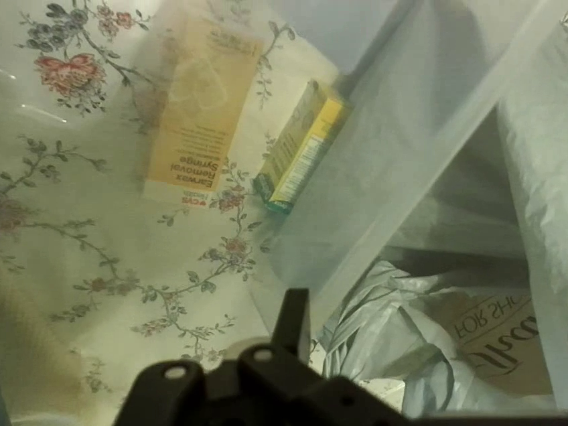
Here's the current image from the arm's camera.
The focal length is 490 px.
### how long the smaller yellow-green box is? A rough figure will do.
Somewhere around 106 mm.

### How far from the camera would you say the smaller yellow-green box is? A rough figure will do.
374 mm from the camera.

